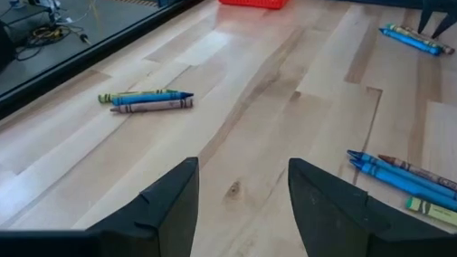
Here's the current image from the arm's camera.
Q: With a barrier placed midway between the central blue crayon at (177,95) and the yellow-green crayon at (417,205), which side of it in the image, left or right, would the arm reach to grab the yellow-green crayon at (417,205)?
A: right
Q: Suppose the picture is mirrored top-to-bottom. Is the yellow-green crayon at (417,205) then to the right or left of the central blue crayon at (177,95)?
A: right
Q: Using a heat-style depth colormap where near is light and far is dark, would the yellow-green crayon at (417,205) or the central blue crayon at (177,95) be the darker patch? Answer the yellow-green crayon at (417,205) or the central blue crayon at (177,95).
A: the central blue crayon
